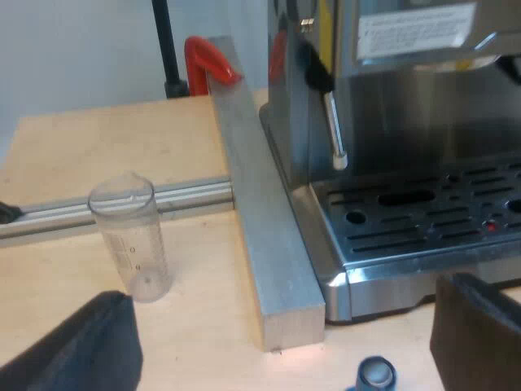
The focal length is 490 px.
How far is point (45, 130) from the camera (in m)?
0.695
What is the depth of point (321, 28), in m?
0.310
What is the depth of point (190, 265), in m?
0.486
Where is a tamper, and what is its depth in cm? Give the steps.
Position in the image: (376, 375)
Edges: (356, 373), (396, 373)
Span in pixels = 396 - 356 = 40 px
Actual span ≈ 2.4 cm
Distance = focal length · actual span / span in pixels = 490 · 2.4 / 40 = 29.4 cm
